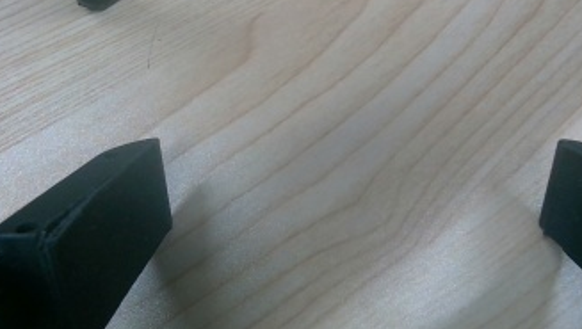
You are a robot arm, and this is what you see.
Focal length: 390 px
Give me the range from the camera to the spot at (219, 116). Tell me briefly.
The distance between the lens and the spot at (219, 116) is 7.0 cm.

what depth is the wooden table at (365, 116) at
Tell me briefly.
In this image, the depth of the wooden table at (365, 116) is roughly 6.8 cm.

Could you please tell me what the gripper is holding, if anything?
The gripper isn't holding anything.

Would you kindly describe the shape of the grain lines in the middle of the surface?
The grain lines are wavy and curved.

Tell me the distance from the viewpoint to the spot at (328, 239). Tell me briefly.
From the lens, the spot at (328, 239) is about 6.1 cm away.

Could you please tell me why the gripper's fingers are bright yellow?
They aren't yellow; they're black.

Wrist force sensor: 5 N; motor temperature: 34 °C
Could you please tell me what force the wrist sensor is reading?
The wrist force sensor is reading 5 N.

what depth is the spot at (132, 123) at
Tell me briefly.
The camera is separated from the spot at (132, 123) by 7.0 cm.

